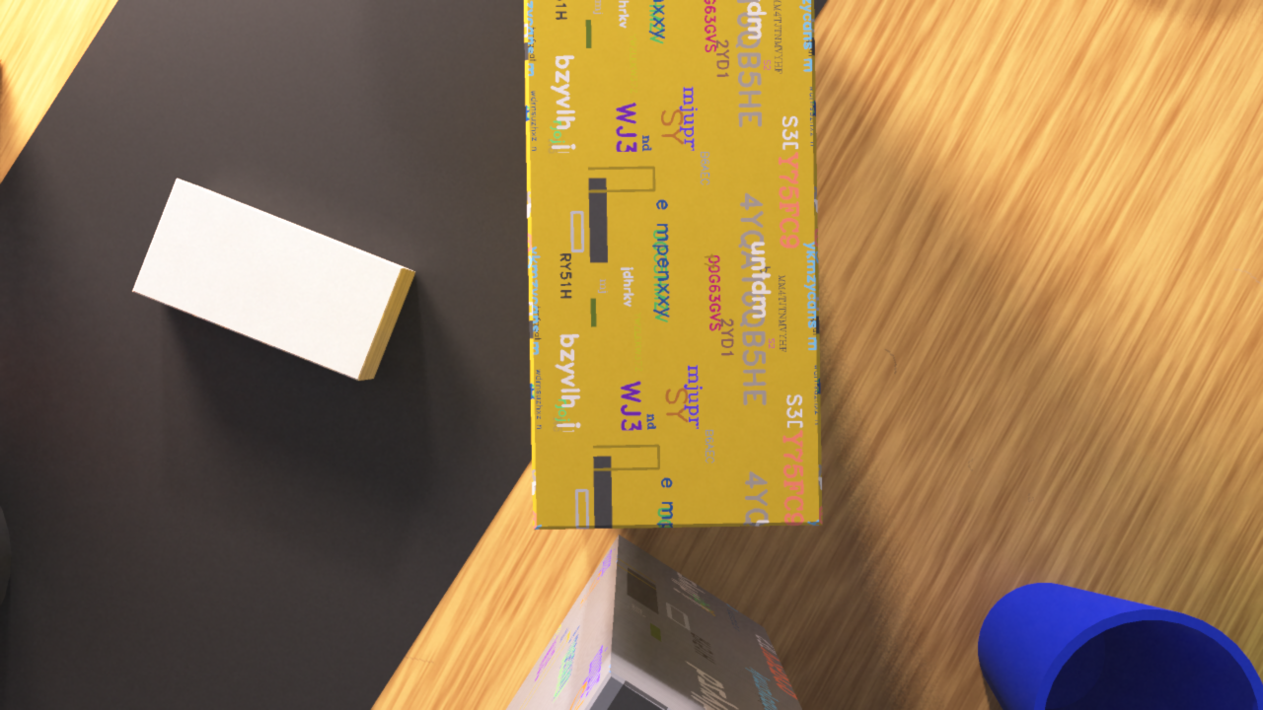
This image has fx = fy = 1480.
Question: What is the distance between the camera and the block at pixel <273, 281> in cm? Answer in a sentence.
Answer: From the lens, the block at pixel <273, 281> is about 49.1 centimetres away.

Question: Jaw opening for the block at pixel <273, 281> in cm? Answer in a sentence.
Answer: Measured across, the block at pixel <273, 281> comes to 4.0 centimetres.

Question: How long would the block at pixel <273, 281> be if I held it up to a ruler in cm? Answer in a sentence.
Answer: The overall length of the block at pixel <273, 281> works out to 8.4 centimetres.

